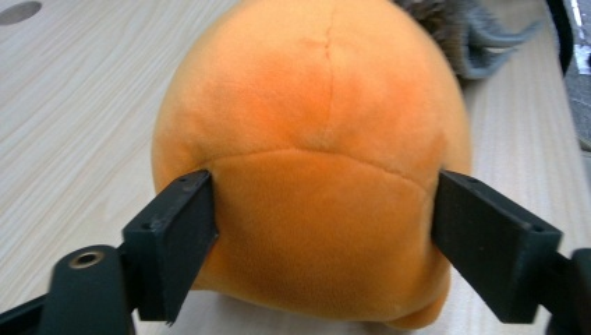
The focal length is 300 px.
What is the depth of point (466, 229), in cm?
7.8
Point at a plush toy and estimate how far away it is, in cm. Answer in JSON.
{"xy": [314, 126], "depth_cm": 8.0}
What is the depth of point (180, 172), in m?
0.09
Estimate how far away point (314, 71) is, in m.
0.08
